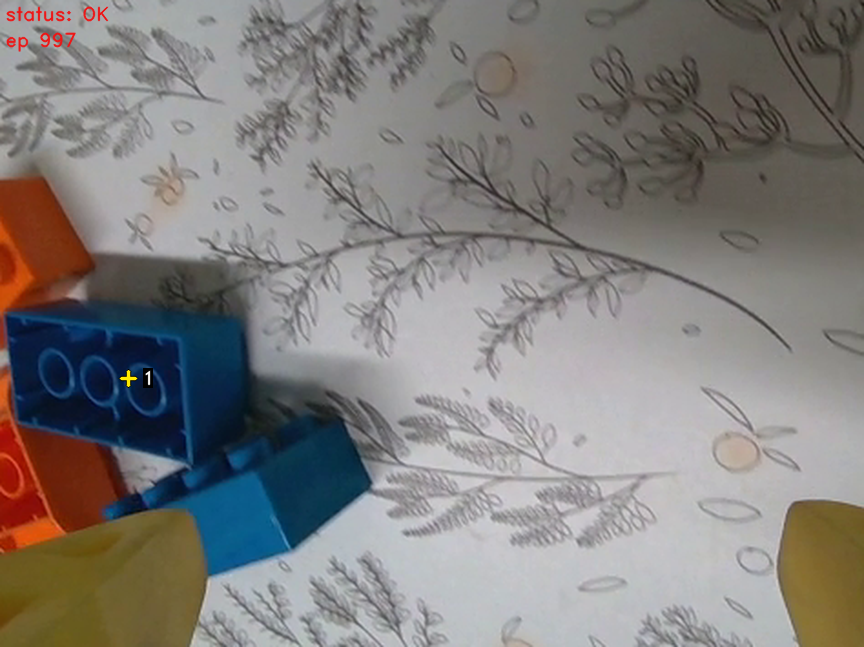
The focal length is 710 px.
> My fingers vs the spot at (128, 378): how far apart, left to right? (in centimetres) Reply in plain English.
8.7 centimeters left, roughly.
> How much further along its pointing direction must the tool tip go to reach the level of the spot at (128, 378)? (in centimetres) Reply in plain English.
About 7.6 centimeters along the axis.
